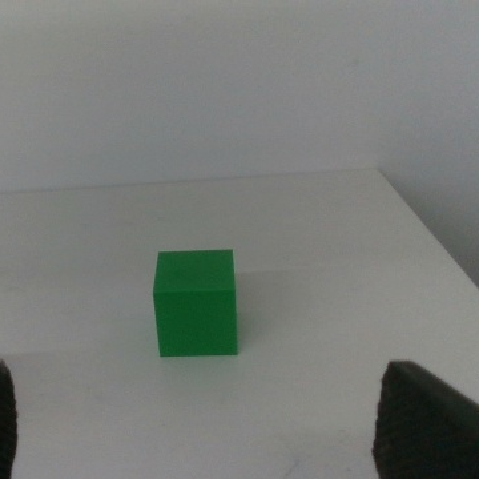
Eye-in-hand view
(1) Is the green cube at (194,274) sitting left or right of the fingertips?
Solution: Right.
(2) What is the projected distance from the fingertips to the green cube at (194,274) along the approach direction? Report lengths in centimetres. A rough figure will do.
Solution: Around 25 cm.
